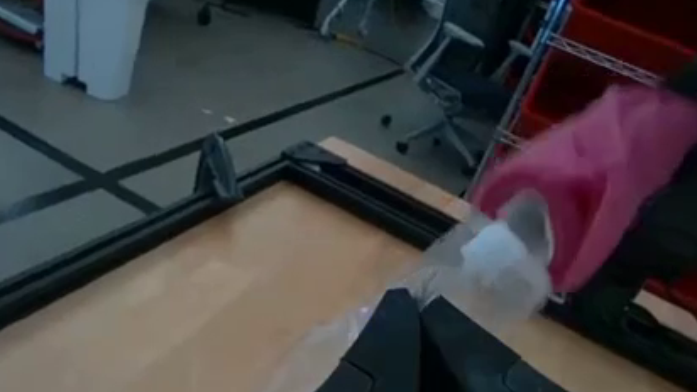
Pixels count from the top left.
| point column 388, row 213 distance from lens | 60.1 centimeters |
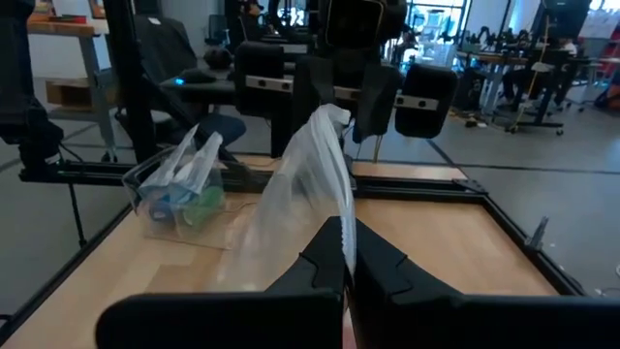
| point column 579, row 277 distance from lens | 172.2 centimeters |
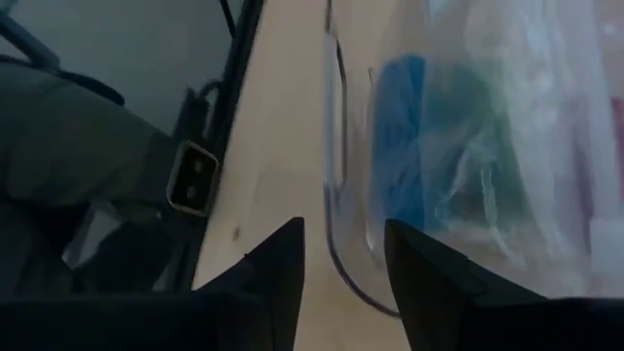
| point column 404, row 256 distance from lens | 8.6 centimeters |
